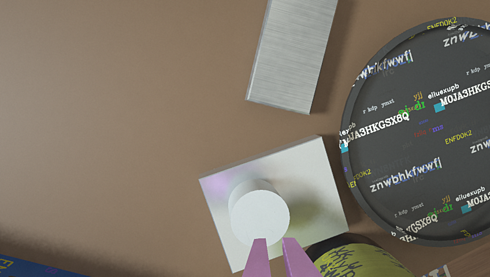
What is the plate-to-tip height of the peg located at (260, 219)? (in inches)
0.8
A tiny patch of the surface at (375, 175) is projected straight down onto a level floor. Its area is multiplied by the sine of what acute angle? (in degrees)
90
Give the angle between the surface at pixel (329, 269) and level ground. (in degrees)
90
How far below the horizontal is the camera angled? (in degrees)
81
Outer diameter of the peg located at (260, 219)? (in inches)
1.1
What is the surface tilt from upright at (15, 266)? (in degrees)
0
